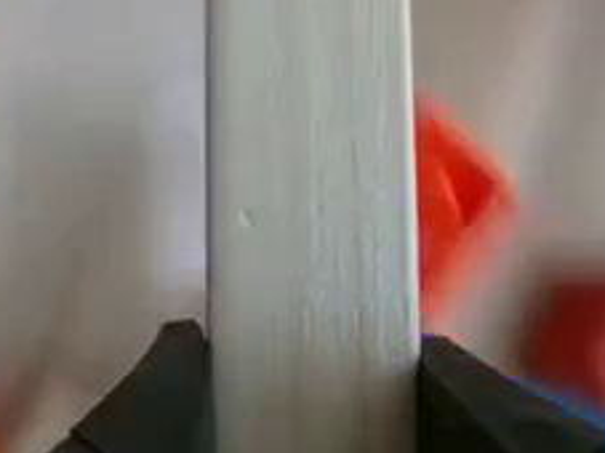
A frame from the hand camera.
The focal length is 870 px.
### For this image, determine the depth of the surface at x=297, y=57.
The depth is 10 centimeters.

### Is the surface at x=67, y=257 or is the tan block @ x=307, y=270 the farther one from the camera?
It's the surface at x=67, y=257.

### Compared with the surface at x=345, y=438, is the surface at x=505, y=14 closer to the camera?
nope

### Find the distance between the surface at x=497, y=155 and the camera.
It's 21 centimeters away.

